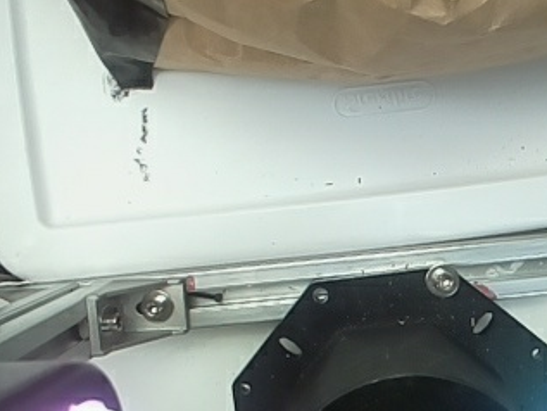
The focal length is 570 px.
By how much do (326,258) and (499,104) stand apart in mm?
118

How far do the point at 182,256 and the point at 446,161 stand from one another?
0.467ft

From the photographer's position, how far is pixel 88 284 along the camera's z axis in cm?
29.6

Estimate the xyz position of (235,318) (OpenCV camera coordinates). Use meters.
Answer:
(-0.020, 0.058, 0.295)

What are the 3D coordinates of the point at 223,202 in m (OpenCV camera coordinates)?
(-0.025, -0.001, 0.292)

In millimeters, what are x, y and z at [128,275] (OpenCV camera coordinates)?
(-74, 36, 298)

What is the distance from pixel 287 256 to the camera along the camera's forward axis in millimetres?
290

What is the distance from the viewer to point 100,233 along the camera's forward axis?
0.967ft

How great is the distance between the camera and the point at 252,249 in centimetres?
29.1

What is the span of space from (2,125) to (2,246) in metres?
0.062

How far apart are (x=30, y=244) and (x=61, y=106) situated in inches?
2.84

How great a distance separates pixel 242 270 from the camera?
29.4cm

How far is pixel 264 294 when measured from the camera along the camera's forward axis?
0.961 ft

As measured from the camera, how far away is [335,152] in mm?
287

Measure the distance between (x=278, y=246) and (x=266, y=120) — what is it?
0.064 metres

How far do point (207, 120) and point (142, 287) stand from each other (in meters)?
0.090

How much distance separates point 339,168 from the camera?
28.7 centimetres

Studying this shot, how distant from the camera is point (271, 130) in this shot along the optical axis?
11.38 inches
